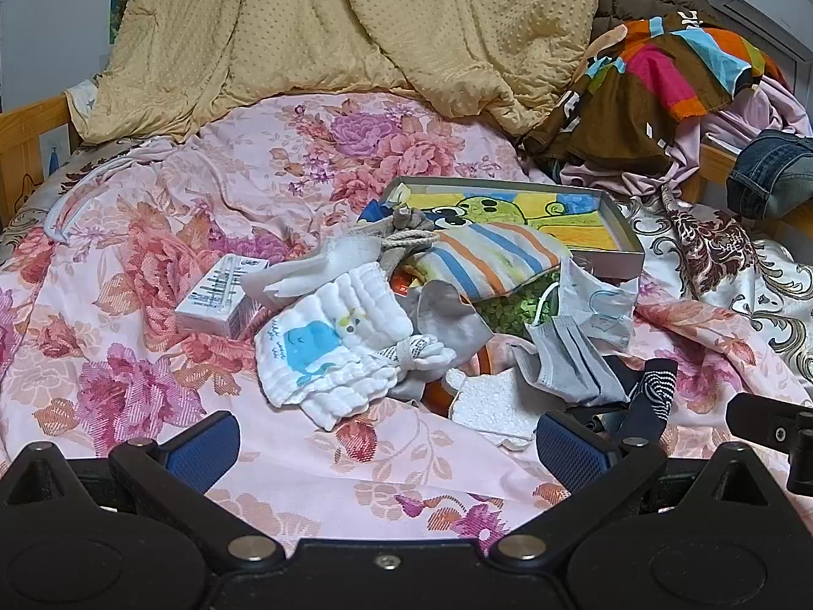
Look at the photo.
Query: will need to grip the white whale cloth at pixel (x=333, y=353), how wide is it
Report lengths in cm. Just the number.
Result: 11.0
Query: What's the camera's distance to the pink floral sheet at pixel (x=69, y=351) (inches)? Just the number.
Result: 10.7
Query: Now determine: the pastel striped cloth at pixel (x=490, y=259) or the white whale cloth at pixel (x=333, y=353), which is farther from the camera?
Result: pastel striped cloth
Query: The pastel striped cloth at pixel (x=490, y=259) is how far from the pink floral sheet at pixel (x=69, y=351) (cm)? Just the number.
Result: 35.7
